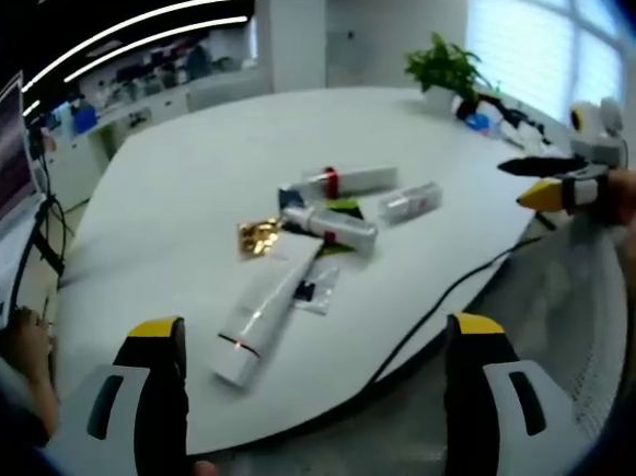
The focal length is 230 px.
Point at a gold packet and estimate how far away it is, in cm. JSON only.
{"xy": [257, 235], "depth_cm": 30.8}
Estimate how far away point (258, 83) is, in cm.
109.1
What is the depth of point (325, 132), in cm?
59.7
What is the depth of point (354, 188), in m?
0.366
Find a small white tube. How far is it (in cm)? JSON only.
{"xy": [255, 320], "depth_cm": 19.1}
